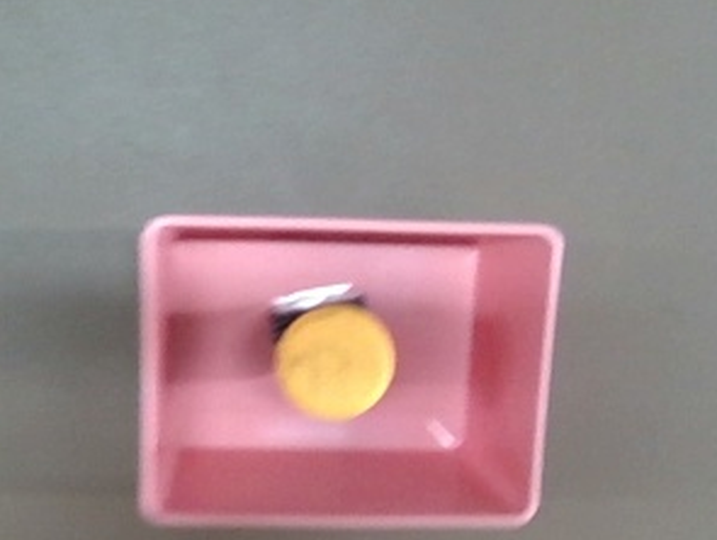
Operator: Can you measure the point at 275,57 to the tray at 185,490 in cm?
Robot: 17.4 cm
Operator: Can you measure the point at 217,79 to the point at 219,259 in cm?
Robot: 7.1 cm
Operator: Can you measure the point at 385,531 to the point at 275,276 in cm?
Robot: 12.4 cm
Operator: Can you measure the point at 83,115 to the point at 399,66 in cm?
Robot: 12.8 cm
Operator: What is the distance between the camera and the point at 219,259 in cm?
Robot: 38.7 cm
Operator: How far off is the point at 399,66 from whoever took this picture in cm?
Robot: 39.5 cm
Operator: How far off is the tray at 185,490 from whoever took this picture in cm?
Robot: 35.0 cm
